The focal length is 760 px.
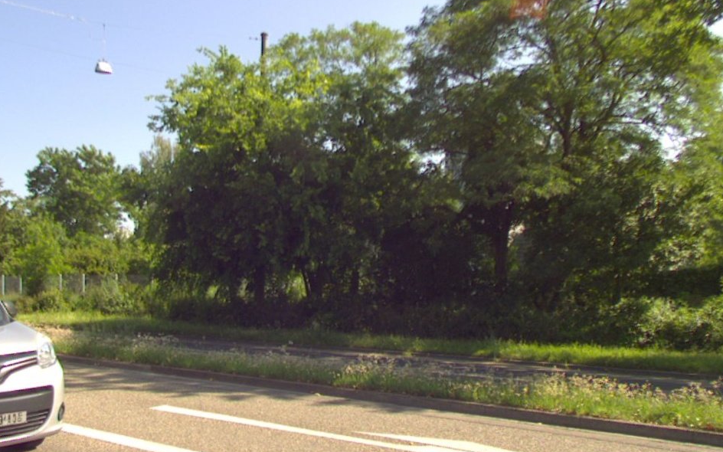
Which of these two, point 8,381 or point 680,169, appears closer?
point 8,381

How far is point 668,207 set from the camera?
20.1 metres

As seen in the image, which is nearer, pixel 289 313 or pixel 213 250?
pixel 213 250

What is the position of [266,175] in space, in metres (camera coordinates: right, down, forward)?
(-2.78, -1.45, 22.22)

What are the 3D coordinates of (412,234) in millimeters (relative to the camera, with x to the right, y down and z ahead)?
(1585, 263, 25424)

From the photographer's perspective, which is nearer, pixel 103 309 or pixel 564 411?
pixel 564 411

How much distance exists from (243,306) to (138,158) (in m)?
47.4

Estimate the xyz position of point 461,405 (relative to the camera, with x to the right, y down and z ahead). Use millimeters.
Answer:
(1079, 1934, 8639)

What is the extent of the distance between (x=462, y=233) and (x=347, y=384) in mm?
15771

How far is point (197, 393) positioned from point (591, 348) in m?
10.9

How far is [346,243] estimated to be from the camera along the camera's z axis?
21.8 m

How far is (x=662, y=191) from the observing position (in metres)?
20.5

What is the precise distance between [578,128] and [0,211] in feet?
130

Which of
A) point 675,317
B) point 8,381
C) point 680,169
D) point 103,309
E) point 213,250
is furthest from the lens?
point 103,309

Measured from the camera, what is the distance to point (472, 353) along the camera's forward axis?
18.1m

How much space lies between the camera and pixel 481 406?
8.58 m

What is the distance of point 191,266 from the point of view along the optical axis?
24.2m

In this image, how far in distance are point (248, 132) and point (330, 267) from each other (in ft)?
18.2

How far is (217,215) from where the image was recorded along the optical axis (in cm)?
2259

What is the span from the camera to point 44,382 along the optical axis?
553 centimetres

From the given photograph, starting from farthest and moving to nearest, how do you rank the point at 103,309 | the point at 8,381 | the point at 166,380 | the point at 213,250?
the point at 103,309
the point at 213,250
the point at 166,380
the point at 8,381

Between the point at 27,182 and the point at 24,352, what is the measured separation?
59.3 metres

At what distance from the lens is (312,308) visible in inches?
961
